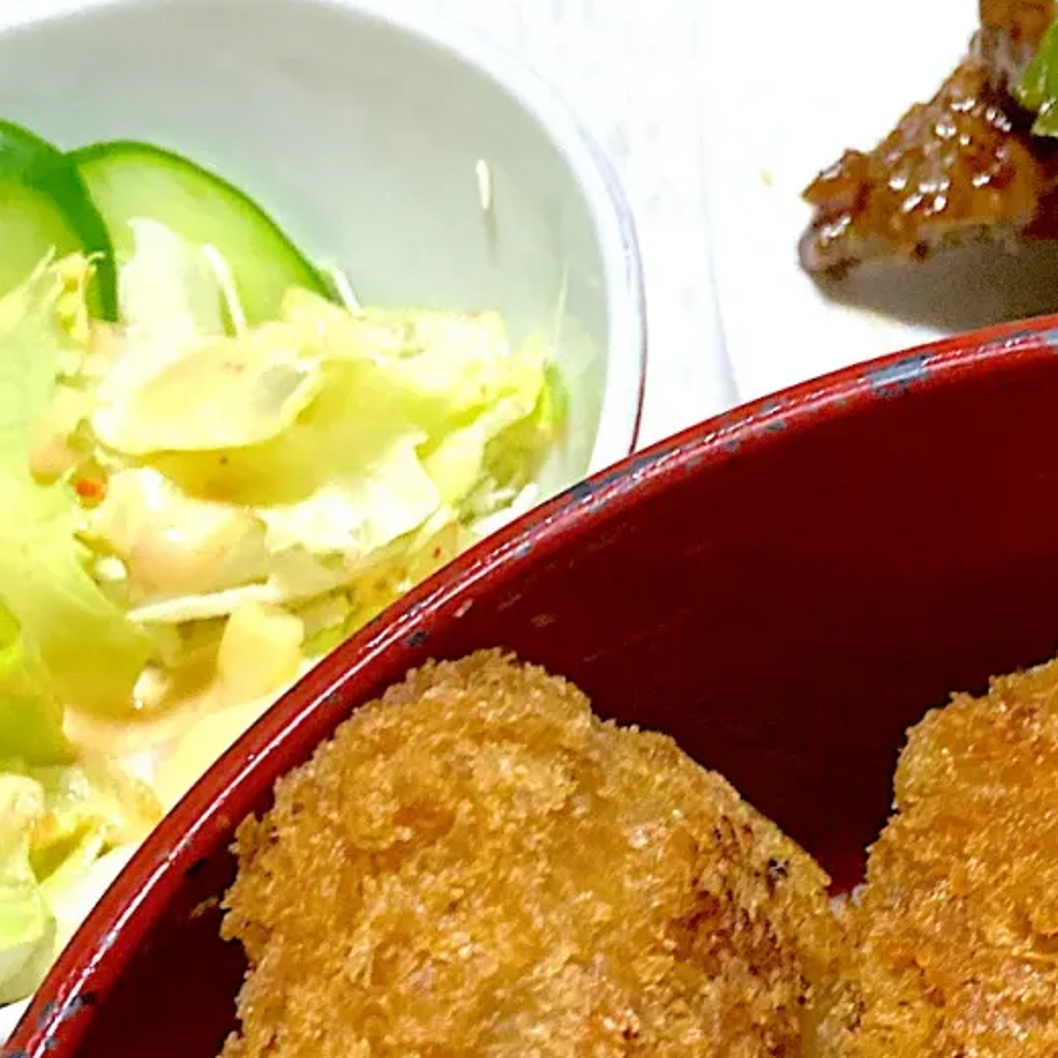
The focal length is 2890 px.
What is the direct line distance between the sliced cucumber at <198, 220> and the stir-fried liver at <951, 182>?
About 0.085 meters apart.
Please tell me the depth of the sliced cucumber at <198, 220> as seen from the camera.
The sliced cucumber at <198, 220> sits about 0.317 meters away.
What's the distance to the stir-fried liver at <951, 182> from the camera position?
Roughly 0.295 meters from the viewpoint.
